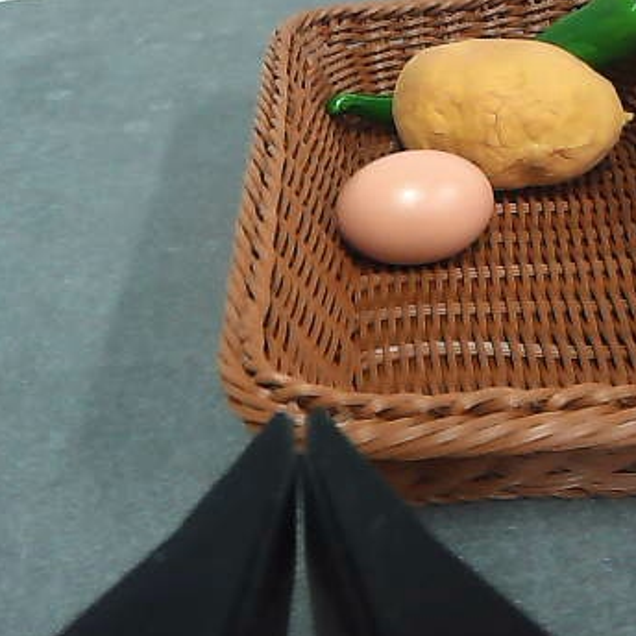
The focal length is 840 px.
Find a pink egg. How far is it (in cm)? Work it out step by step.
Pixel: (416, 206)
Opposite edges: (337, 207), (494, 207)
Size in pixels = 494 - 337 = 157 px
True size ≈ 5.9 cm
Distance from the camera = focal length · true size / size in pixels = 840 · 5.9 / 157 = 31.6 cm
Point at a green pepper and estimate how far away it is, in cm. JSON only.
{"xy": [620, 15], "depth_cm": 37.1}
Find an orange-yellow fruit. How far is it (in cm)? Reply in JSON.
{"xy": [509, 110], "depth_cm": 32.8}
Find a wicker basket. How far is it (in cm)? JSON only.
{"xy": [509, 428], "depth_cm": 19.2}
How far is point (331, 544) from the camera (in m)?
0.093
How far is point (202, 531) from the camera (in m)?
0.088
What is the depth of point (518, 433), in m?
0.191
